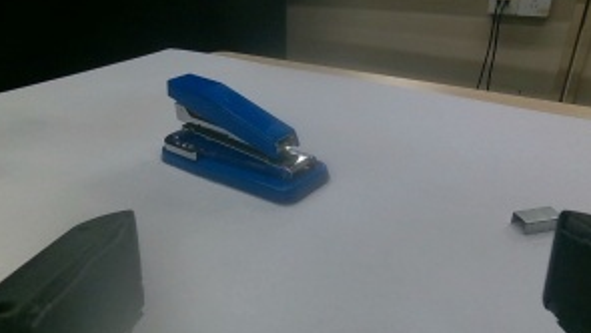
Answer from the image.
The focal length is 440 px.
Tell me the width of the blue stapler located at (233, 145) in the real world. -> Roughly 5.7 centimeters.
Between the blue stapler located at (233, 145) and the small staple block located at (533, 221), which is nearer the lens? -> Closer: the small staple block
